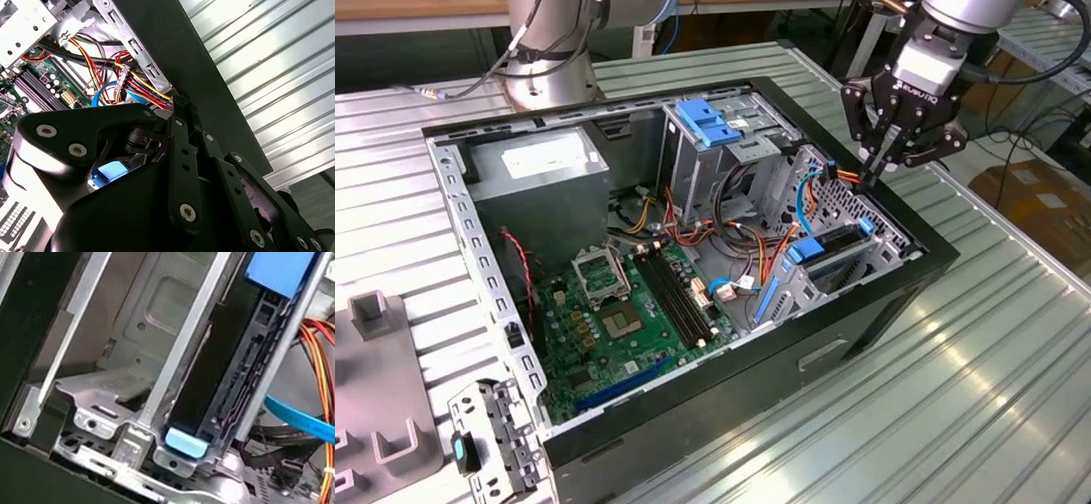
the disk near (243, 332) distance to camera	188 mm
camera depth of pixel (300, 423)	226 mm
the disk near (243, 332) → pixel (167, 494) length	70 mm
